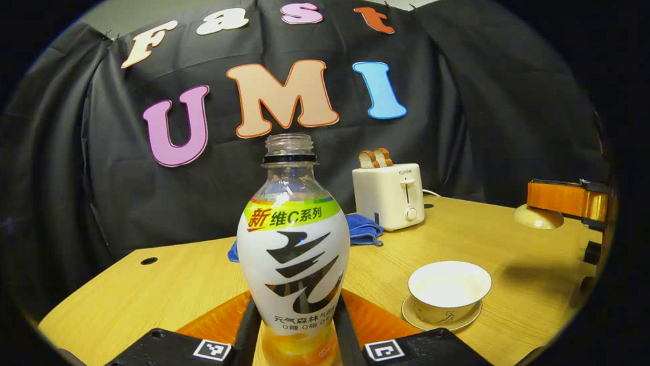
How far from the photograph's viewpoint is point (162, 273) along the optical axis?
32.5 cm

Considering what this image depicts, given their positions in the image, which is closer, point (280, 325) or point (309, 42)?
point (280, 325)

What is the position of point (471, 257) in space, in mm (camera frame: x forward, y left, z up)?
(272, -251, -131)

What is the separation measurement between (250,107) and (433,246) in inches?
27.45

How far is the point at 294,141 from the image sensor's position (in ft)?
0.360

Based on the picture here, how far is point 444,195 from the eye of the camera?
0.855 m

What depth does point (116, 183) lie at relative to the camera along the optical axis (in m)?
0.474

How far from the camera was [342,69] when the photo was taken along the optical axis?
76.7cm

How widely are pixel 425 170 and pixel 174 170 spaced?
0.928 m

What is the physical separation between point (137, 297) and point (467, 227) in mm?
715

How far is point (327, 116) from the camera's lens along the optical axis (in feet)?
2.398

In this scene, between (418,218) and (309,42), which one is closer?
(418,218)

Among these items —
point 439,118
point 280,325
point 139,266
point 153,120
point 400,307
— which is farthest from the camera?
point 439,118

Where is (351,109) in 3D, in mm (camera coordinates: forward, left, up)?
(761, -106, 314)

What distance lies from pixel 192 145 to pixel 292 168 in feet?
2.240

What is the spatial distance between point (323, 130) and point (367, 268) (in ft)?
1.846

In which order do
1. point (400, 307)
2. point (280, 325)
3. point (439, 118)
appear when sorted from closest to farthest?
point (280, 325)
point (400, 307)
point (439, 118)

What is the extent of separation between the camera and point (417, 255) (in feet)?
1.088

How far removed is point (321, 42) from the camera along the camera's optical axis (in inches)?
29.47

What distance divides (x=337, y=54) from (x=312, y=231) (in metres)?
0.947

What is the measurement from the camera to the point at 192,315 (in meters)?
0.196

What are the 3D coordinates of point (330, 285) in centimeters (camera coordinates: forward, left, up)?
(9.6, -0.4, -5.9)

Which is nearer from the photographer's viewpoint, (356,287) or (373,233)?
(356,287)
